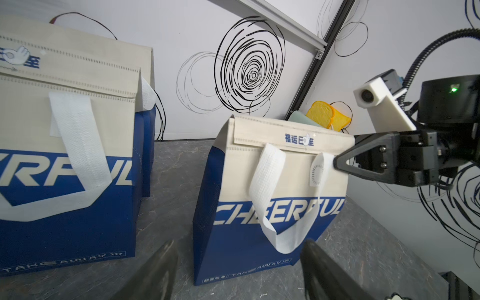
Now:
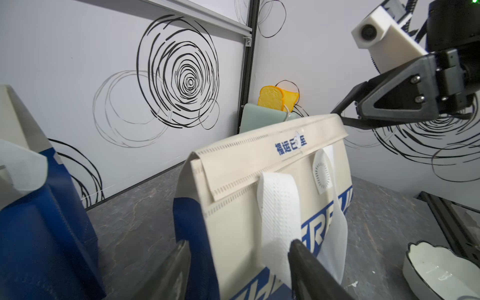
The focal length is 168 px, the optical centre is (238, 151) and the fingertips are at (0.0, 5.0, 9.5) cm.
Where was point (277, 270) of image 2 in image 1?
[256, 207]
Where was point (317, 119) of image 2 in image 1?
[332, 133]
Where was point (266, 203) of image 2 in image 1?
[262, 159]
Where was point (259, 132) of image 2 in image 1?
[277, 121]
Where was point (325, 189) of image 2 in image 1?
[316, 185]
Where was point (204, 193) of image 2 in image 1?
[230, 136]
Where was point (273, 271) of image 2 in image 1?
[254, 207]
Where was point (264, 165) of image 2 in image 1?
[271, 141]
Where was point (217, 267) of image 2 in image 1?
[223, 180]
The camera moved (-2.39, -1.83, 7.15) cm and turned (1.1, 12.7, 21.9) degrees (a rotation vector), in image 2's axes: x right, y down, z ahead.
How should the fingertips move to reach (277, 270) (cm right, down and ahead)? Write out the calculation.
In image 1: (256, 207)
Lens distortion: small
With the camera's turn undone = (256, 207) rotated by (-1.1, -12.7, -21.9) degrees = (240, 206)
Disparity in y = 206 - 270 = -64 px
Pixels from centre = 206 - 151 = 55 px
Depth = (focal length * move down - pixels from centre * move ahead) / disparity = (168 * (-1.83) - 55 * 7.15) / (-64) = (-307.44 - 393.25) / (-64) = -700.69 / (-64) = 10.9 cm
Right of the camera: about 2.5 cm
Down from the camera: about 7.2 cm
Offset = (right, down, depth) - fingertips = (2.5, 7.2, 10.9) - (0.0, 5.0, 9.5) = (2.5, 2.2, 1.4) cm
Is that point where the fingertips would close? no
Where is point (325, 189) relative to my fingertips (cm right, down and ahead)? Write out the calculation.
In image 1: (316, 185)
Lens distortion: small
With the camera's turn undone = (316, 185) rotated by (-1.1, -12.7, -21.9) degrees = (282, 163)
Disparity in x = 282 - 325 = -43 px
Pixels from centre = 282 - 238 = 44 px
Depth = (focal length * move right - pixels from centre * move ahead) / disparity = (168 * (-2.39) - 44 * 7.15) / (-43) = (-401.52 - 314.6) / (-43) = -716.12 / (-43) = 16.7 cm
Right of the camera: about 8.7 cm
Down from the camera: about 3.5 cm
Offset = (right, down, depth) - fingertips = (8.7, 3.5, 16.7) - (0.0, 5.0, 9.5) = (8.7, -1.5, 7.2) cm
Is that point where the fingertips would close? no
